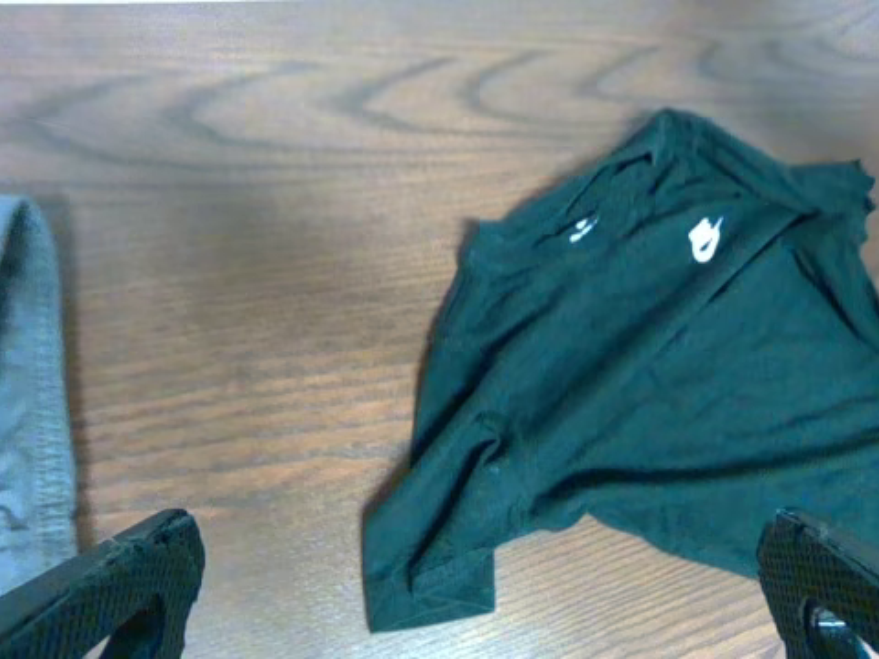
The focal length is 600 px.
(1) For someone facing the lens head-on, which arm, right or left, could reach the black fabric at (x=669, y=392) without crossing their body? Return JSON.
Solution: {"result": "left"}
(2) If only the left half of the picture were blacked out, would the logo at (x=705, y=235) be mostly blacked out too? Return JSON.
Solution: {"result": "no"}
(3) Quick one, camera's view: which side of the logo is farther from the gripper, right or left? Return JSON.
Solution: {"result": "right"}
